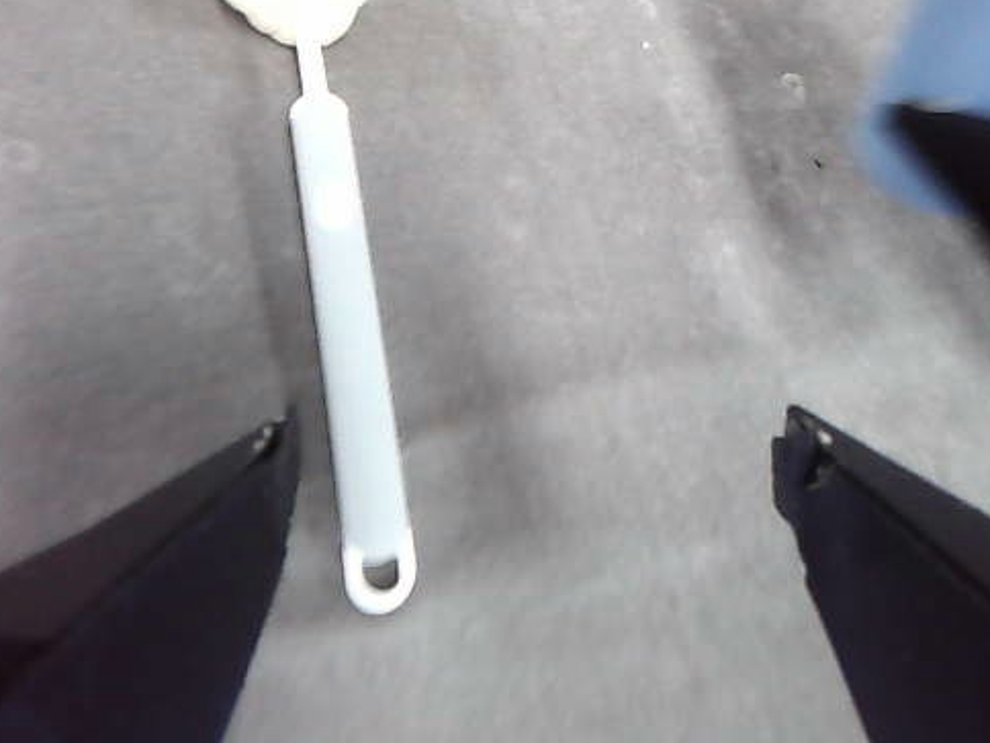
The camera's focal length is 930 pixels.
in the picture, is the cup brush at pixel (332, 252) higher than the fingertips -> yes
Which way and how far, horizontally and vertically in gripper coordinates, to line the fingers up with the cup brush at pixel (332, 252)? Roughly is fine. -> left 6 centimetres; down 3 centimetres
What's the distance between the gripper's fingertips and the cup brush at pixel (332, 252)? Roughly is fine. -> 17 centimetres
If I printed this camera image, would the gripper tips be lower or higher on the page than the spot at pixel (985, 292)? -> lower
